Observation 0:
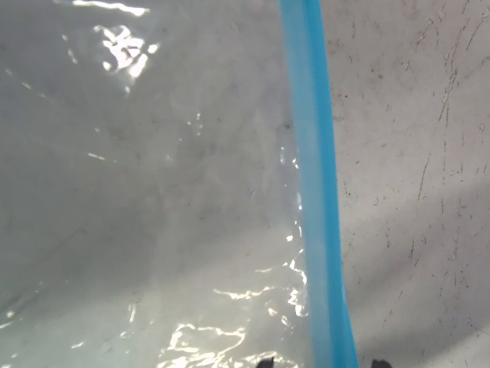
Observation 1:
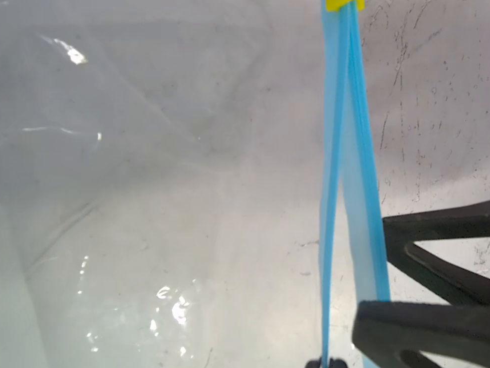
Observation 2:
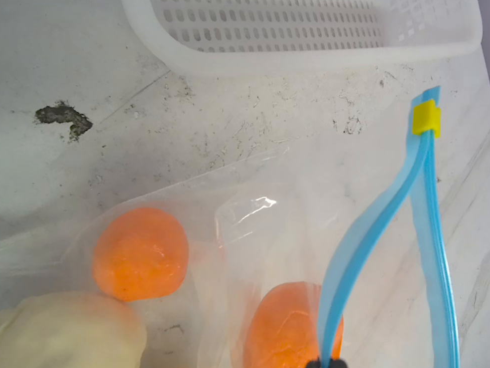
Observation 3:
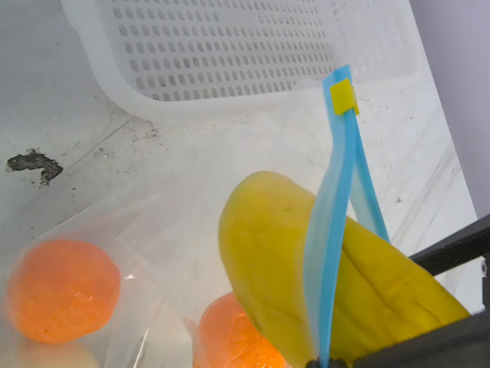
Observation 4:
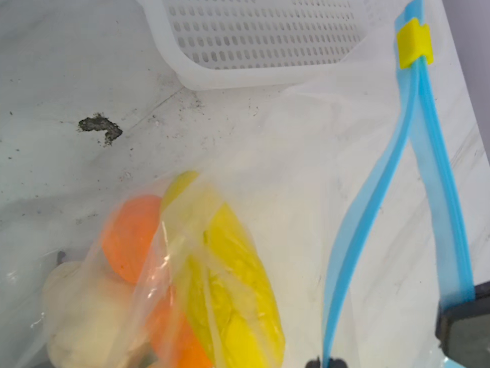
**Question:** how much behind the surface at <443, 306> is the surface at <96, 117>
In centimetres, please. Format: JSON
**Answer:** {"answer_cm": 23.0}

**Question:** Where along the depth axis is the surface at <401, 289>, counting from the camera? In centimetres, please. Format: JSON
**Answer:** {"answer_cm": 41.6}

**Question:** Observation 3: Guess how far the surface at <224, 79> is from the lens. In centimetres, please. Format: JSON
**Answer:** {"answer_cm": 37.6}

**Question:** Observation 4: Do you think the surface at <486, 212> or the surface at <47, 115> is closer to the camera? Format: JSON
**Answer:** {"answer": "surface at <47, 115>"}

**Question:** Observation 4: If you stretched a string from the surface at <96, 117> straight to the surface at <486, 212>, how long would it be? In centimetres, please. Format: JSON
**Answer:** {"answer_cm": 57.5}

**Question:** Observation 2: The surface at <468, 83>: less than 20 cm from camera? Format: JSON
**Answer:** {"answer": false}

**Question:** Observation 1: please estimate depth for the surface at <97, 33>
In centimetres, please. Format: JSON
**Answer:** {"answer_cm": 17.2}

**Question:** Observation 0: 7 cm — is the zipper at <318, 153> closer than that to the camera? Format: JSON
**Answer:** {"answer": false}

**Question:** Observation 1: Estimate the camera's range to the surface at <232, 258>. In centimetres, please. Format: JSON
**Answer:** {"answer_cm": 18.8}

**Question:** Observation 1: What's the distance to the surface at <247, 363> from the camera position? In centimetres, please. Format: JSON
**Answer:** {"answer_cm": 19.3}

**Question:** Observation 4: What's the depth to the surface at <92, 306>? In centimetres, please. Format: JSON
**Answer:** {"answer_cm": 23.8}

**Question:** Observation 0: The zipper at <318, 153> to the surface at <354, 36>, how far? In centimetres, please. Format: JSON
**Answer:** {"answer_cm": 4.8}

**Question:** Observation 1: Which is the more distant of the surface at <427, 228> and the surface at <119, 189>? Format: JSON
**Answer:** {"answer": "surface at <119, 189>"}

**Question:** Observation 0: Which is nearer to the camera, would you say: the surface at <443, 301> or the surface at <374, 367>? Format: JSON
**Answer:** {"answer": "surface at <374, 367>"}

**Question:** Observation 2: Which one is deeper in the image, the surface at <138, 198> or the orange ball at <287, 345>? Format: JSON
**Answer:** {"answer": "surface at <138, 198>"}

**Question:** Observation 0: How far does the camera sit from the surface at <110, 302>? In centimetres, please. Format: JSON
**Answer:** {"answer_cm": 12.8}

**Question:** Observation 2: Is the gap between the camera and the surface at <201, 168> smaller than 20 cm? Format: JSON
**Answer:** {"answer": false}

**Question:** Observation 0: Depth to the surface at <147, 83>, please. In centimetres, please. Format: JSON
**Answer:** {"answer_cm": 12.1}

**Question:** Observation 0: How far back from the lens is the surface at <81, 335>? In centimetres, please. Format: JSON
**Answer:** {"answer_cm": 12.8}

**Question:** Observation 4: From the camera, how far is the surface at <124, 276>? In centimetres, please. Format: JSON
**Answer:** {"answer_cm": 23.4}

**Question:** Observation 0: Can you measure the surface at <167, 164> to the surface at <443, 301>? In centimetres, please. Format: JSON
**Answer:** {"answer_cm": 15.2}

